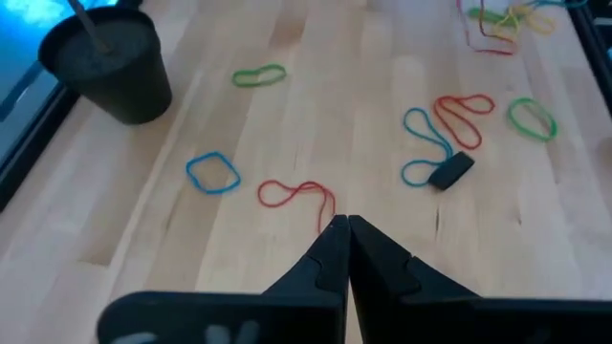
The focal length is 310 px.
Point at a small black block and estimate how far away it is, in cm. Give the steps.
Location: (455, 166)
Endpoints: (442, 163), (458, 179)
Apparent size = sqrt((458 - 442)^2 + (179 - 163)^2) = 23 px
Physical size: about 2.5 cm
Distance from the camera = focal length * physical size / apparent size = 310 * 2.5 / 23 = 33.7 cm
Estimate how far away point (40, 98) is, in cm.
40.8
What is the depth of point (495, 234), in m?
0.326
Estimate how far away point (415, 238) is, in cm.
32.5
